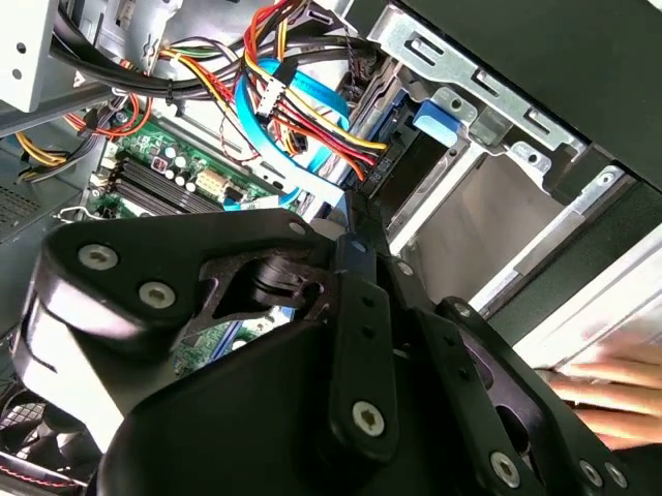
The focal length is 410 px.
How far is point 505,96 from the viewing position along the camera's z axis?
0.131 m

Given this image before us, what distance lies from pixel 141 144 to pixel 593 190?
29.4 cm

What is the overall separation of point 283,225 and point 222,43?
0.736ft

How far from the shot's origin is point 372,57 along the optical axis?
0.239 meters

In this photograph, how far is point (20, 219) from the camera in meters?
0.289

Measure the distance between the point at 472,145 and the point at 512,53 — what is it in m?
0.037

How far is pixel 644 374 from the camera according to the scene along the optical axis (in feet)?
1.162

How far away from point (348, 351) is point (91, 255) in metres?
0.049

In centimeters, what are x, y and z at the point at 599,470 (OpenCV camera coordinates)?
(5.3, 4.4, 7.9)

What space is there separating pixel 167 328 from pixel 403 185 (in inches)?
4.68

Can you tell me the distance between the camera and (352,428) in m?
0.062

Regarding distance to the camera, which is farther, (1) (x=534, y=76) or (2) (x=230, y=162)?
(2) (x=230, y=162)

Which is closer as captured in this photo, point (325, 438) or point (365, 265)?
point (325, 438)

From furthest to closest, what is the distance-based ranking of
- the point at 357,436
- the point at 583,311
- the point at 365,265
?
1. the point at 583,311
2. the point at 365,265
3. the point at 357,436

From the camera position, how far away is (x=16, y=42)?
0.466 feet

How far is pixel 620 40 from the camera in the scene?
0.117m

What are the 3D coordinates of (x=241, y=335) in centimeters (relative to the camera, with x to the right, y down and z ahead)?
(-8.5, 8.6, 39.5)

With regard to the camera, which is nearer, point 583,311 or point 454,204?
point 454,204

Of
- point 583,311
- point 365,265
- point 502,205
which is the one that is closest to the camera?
point 365,265

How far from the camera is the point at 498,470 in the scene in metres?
0.065

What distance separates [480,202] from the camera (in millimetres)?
262

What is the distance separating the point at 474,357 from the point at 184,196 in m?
0.270

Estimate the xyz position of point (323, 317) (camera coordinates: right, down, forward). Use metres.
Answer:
(-0.002, 0.017, 0.096)
